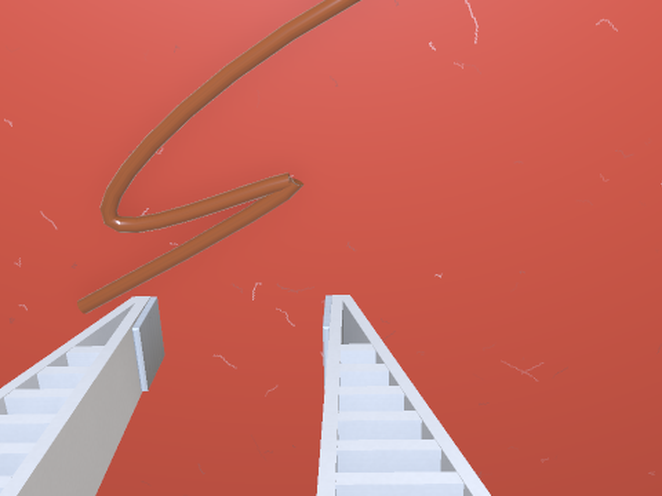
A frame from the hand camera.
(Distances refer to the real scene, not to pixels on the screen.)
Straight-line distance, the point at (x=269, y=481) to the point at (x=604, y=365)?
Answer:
The point at (x=269, y=481) and the point at (x=604, y=365) are 6.9 inches apart.
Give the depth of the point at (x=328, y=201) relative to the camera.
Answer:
As far as I can tell, the point at (x=328, y=201) is 11.5 inches from the camera.
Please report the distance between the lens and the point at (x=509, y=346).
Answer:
The point at (x=509, y=346) lies at roughly 12.7 inches from the camera.
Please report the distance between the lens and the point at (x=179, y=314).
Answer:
The point at (x=179, y=314) has a depth from the camera of 12.4 inches.
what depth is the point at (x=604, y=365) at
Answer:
The point at (x=604, y=365) is at a depth of 12.9 inches.
